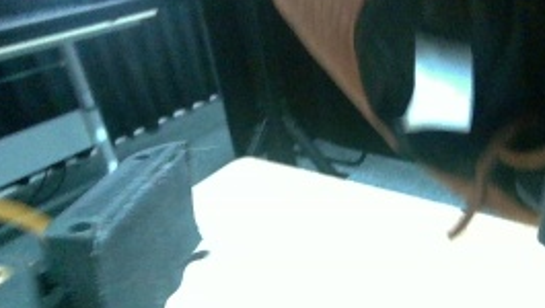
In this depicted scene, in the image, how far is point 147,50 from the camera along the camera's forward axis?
2405 mm

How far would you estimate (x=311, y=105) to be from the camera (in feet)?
5.70

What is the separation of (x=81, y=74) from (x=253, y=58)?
24.67 inches

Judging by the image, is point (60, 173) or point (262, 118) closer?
point (262, 118)

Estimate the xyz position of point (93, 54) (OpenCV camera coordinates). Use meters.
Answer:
(-0.833, -0.471, 2.218)

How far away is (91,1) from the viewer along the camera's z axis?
6.983 feet

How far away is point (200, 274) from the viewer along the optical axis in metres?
0.49

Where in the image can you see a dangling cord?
(478, 202)

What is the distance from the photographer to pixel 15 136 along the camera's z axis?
5.277 ft

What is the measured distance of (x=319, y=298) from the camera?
16.80 inches

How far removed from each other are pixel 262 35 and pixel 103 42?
108.0 centimetres

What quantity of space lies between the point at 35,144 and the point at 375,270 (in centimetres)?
153.0

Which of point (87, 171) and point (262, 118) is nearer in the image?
point (262, 118)

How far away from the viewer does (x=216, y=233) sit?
553 mm

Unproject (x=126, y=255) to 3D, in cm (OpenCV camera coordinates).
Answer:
(-2.3, 1.6, 7.5)

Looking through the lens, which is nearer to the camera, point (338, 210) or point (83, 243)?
point (83, 243)

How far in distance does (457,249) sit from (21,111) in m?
1.87

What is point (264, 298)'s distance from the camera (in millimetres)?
441

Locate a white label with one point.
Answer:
(441,83)
